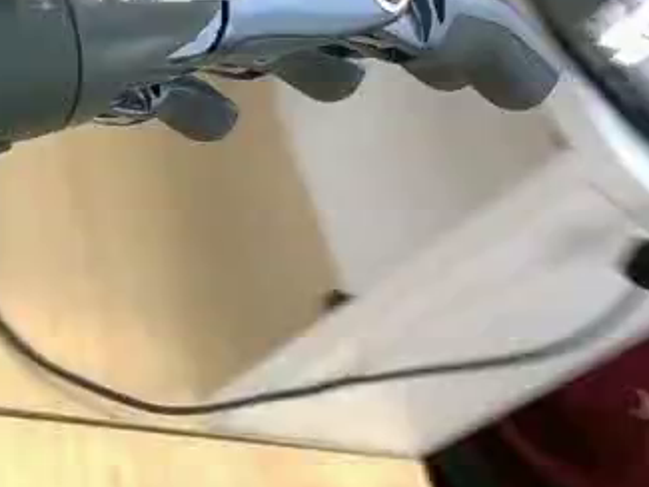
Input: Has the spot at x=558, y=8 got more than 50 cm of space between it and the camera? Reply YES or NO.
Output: NO
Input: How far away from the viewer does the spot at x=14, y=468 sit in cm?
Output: about 33.9 cm
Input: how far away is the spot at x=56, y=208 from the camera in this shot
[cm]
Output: about 44.7 cm
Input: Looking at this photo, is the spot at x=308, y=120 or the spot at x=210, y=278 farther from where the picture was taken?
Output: the spot at x=308, y=120
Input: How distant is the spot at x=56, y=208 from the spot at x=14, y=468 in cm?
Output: about 15.3 cm
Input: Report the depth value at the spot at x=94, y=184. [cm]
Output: about 48.1 cm
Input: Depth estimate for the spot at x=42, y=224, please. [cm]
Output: about 43.2 cm
